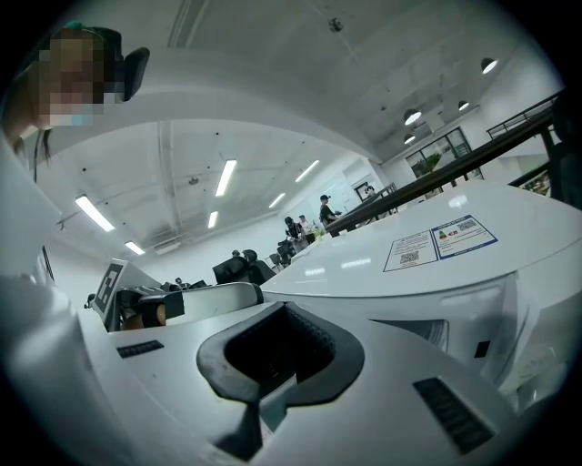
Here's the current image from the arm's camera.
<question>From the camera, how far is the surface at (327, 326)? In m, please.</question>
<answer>0.068 m</answer>
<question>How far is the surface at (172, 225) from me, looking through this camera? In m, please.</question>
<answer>3.764 m</answer>
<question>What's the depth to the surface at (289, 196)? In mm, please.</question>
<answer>5309 mm</answer>
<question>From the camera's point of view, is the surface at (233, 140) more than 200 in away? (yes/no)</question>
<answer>no</answer>
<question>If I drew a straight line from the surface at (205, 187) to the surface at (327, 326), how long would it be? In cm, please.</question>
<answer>436.5 cm</answer>
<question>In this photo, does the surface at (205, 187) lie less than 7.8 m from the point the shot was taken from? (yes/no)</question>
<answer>yes</answer>
